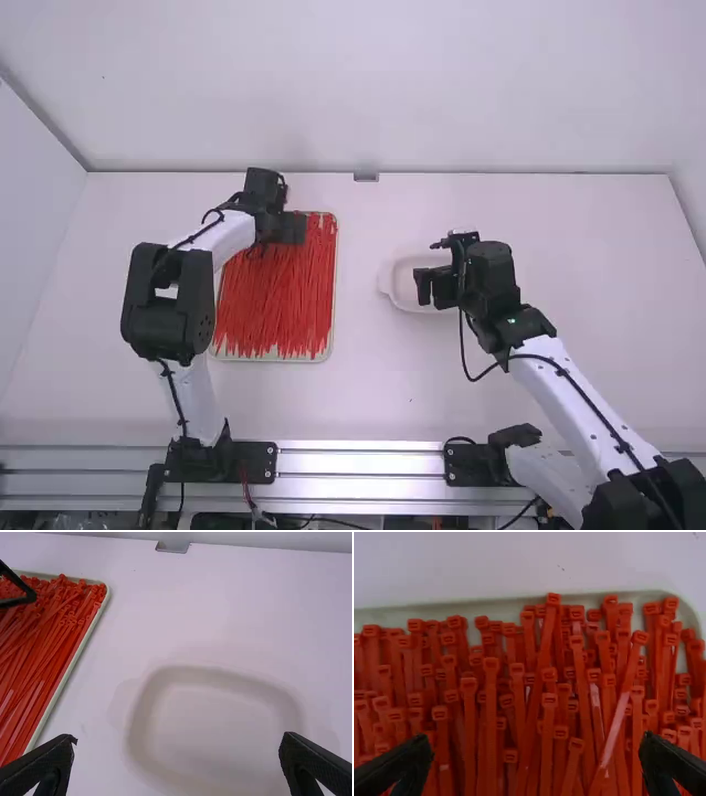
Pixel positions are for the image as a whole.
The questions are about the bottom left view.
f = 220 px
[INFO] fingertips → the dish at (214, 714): 182 mm
